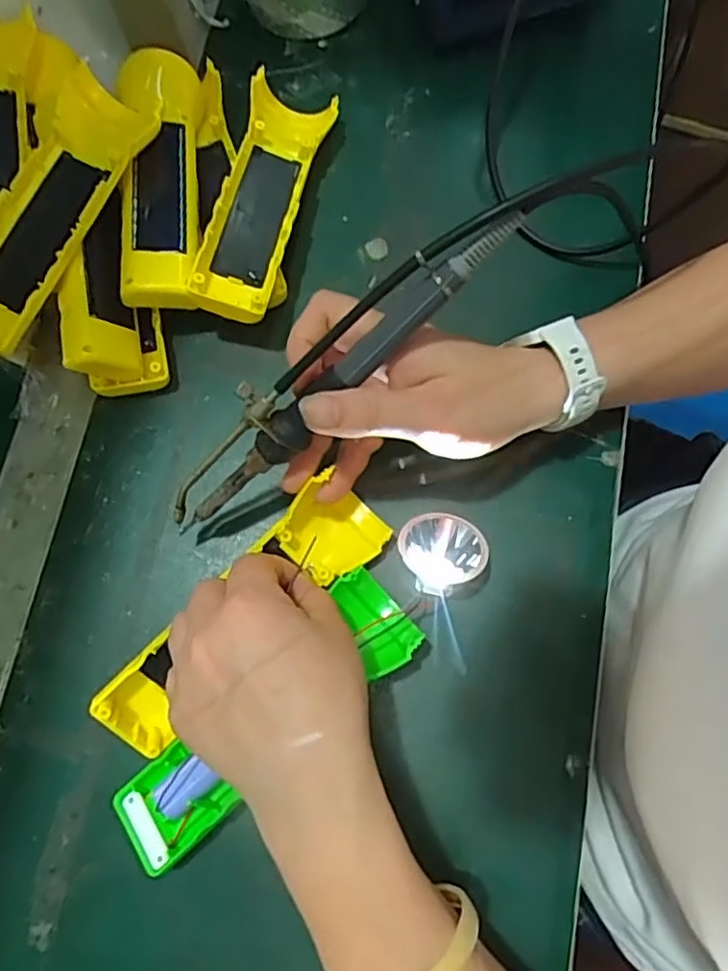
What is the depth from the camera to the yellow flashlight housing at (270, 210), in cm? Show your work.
Opposite edges: (294, 109), (227, 320)
Real size across the line of sight ≈ 12.9 cm
Size in pixels = √((294 − 227)² + (320 − 109)²) = 221 px
Focal length ≈ 640 px
Distance from the camera = focal length × real size ÷ size in pixels = 640 × 12.9 ÷ 221 = 37.4 cm
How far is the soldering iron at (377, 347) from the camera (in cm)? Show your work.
Opposite edges: (191, 524), (521, 209)
Real size across the line of sight ≈ 19.9 cm
Size in pixels = √((521 − 191)² + (524 − 209)²) = 456 px
Distance from the camera = focal length × real size ÷ size in pixels = 640 × 19.9 ÷ 456 = 27.9 cm
